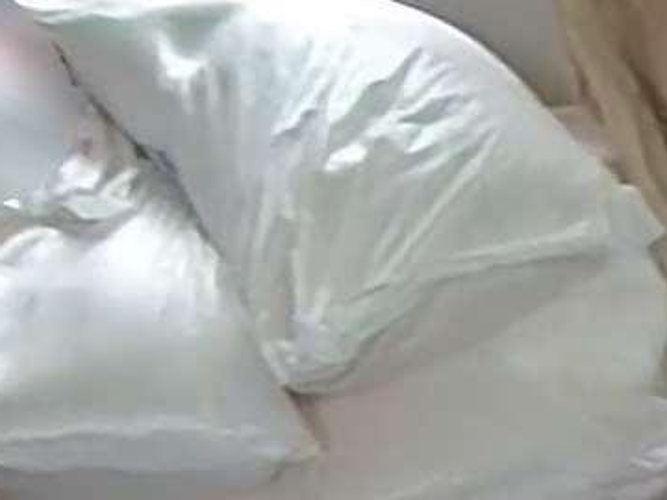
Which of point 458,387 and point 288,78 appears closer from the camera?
point 458,387

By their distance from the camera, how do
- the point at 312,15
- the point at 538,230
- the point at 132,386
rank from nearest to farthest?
the point at 538,230
the point at 132,386
the point at 312,15

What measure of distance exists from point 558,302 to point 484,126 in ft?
0.593

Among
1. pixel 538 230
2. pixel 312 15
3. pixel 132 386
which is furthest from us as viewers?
pixel 312 15

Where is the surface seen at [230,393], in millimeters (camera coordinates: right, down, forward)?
(-97, 137, 1417)

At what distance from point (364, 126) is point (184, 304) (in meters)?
0.253

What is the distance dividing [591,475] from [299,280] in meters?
0.325

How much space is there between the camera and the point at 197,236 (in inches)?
61.01

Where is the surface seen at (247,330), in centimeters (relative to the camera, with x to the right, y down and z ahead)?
(-7.9, 7.5, 137.8)

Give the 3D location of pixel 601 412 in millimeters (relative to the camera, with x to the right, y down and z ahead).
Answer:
(248, 150, 1350)

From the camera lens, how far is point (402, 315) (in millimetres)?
1372

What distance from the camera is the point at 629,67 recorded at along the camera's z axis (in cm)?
152.3

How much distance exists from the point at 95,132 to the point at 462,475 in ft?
1.885

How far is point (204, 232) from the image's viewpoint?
1538mm

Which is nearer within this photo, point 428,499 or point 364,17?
point 428,499

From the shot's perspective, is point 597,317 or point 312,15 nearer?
point 597,317

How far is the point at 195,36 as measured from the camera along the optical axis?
5.302 feet

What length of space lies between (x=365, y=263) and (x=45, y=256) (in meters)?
0.380

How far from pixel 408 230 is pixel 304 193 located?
0.354ft

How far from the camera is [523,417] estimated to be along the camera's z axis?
136.8 cm

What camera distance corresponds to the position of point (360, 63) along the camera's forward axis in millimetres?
1560

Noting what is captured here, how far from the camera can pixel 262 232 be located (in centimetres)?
142.3

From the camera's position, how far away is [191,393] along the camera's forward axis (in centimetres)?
142.5
